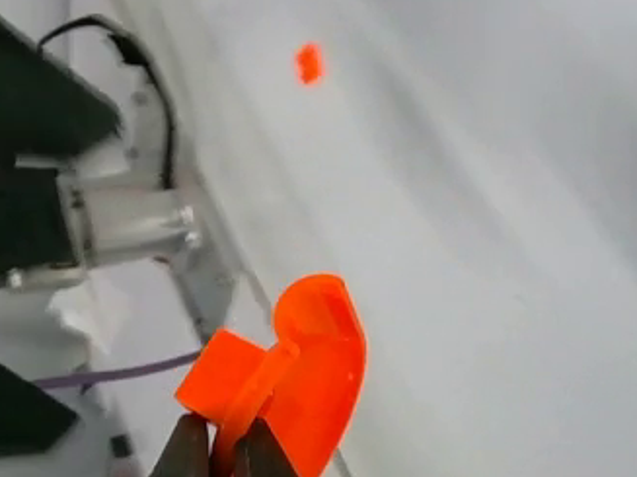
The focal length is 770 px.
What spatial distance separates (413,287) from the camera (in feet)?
1.104

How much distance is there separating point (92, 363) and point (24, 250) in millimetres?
568

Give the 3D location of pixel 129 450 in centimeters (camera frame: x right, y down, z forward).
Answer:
(-23.4, 26.2, 91.1)

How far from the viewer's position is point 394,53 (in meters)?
0.322

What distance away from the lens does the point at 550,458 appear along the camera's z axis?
279 mm

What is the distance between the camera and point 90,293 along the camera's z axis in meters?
0.937

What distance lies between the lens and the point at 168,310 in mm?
647

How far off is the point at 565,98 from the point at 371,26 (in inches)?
4.36

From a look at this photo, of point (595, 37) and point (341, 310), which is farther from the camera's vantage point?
point (595, 37)

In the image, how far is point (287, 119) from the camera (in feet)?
1.356

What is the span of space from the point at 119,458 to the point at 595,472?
0.780 metres

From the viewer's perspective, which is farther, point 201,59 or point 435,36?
point 201,59

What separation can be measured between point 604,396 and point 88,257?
1.219 ft

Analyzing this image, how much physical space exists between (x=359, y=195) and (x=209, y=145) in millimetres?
184

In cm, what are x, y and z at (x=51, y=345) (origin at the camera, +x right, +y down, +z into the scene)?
(-47.4, 18.9, 131.1)

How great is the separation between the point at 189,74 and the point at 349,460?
0.279 metres

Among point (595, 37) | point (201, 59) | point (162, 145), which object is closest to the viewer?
point (595, 37)

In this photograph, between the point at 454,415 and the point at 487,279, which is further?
the point at 454,415

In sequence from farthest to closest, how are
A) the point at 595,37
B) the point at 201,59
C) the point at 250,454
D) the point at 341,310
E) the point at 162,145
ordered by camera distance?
1. the point at 162,145
2. the point at 201,59
3. the point at 595,37
4. the point at 341,310
5. the point at 250,454

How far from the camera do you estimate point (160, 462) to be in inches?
4.29

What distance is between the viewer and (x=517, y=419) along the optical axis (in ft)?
0.956

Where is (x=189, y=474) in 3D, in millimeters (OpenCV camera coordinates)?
(-18, 33, 103)

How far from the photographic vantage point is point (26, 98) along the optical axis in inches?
4.54
